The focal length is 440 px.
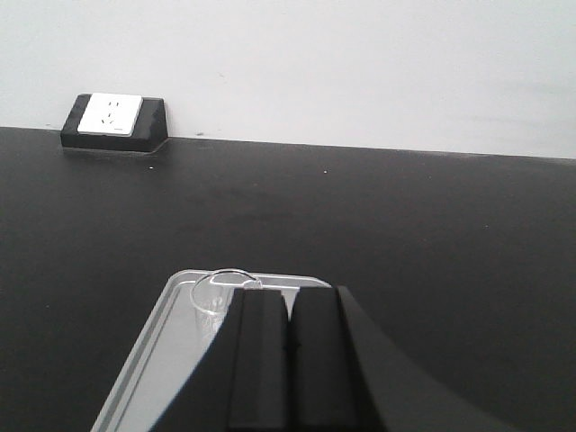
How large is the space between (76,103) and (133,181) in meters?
0.246

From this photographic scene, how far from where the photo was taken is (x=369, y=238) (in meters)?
0.503

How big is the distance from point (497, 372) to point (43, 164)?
63.6cm

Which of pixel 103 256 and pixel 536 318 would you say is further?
pixel 103 256

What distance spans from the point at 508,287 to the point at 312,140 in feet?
1.467

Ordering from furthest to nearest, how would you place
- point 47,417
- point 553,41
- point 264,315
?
1. point 553,41
2. point 47,417
3. point 264,315

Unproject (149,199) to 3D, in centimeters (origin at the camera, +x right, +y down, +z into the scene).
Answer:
(-17.5, -0.2, 57.0)

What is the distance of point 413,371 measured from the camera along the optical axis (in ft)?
0.261

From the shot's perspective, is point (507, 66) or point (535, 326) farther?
point (507, 66)

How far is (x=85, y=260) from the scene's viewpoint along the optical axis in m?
0.439

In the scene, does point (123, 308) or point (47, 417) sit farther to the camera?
point (123, 308)

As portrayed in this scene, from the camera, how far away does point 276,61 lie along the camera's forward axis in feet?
2.444

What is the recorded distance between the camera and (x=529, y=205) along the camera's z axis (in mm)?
606

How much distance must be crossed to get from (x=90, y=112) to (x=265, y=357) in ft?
2.484

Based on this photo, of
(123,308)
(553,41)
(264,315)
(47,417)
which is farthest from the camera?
(553,41)

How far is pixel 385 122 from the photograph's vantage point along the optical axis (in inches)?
30.62

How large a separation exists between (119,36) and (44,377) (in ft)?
1.961

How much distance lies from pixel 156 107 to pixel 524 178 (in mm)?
605

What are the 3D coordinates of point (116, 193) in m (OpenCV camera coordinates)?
(-0.223, -0.011, 0.585)

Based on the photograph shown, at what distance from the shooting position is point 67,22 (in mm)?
739

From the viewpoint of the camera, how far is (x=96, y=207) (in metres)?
0.543

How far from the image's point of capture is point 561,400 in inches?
12.26

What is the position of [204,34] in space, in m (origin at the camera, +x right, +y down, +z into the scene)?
(-0.135, -0.273, 0.734)
